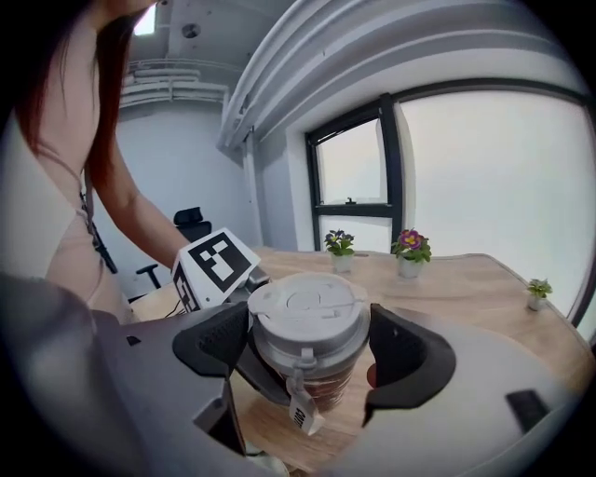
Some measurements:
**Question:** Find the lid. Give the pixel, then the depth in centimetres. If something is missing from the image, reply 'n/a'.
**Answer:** (307, 312), 7 cm

